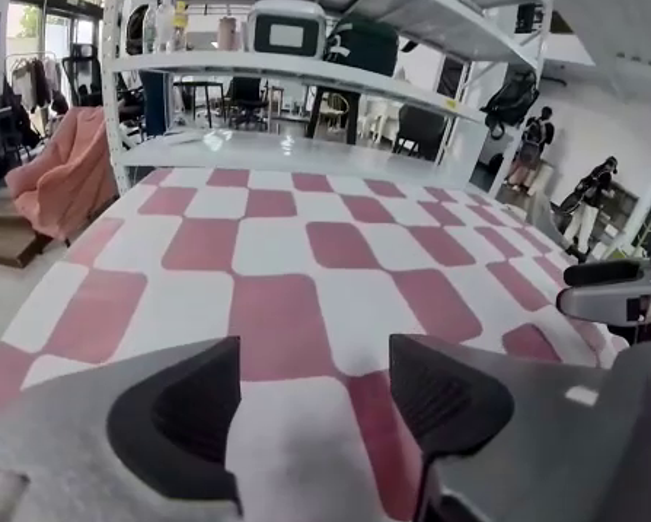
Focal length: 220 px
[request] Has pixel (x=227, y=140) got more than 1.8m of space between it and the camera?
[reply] no
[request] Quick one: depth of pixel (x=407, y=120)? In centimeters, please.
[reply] approx. 168.3cm
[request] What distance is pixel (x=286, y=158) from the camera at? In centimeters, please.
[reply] approx. 82.5cm
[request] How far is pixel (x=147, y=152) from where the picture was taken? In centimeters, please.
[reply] approx. 65.4cm
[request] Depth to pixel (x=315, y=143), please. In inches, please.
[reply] approx. 45.1in
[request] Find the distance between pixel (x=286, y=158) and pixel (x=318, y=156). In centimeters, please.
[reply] approx. 17.9cm
